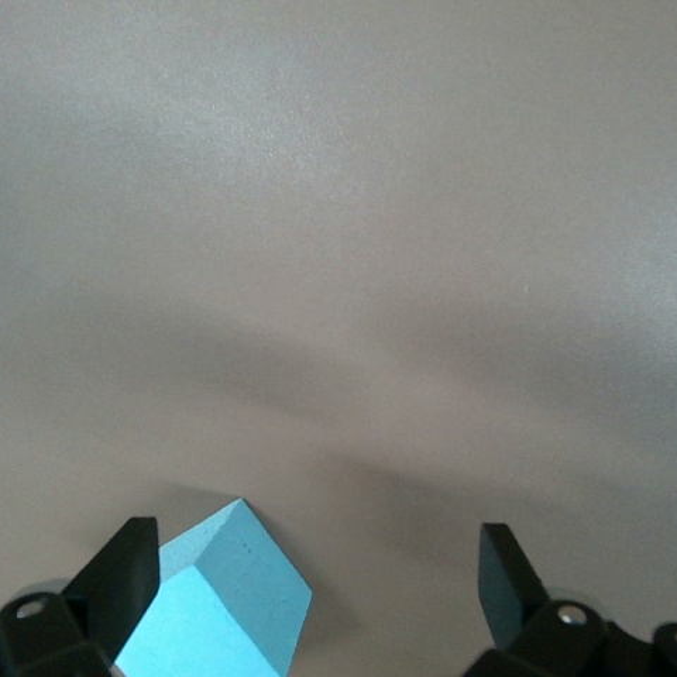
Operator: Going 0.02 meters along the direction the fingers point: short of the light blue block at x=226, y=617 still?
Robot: Yes
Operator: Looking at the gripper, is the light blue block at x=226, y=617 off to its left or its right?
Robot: Left
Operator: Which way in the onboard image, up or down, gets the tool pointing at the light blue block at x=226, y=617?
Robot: Down
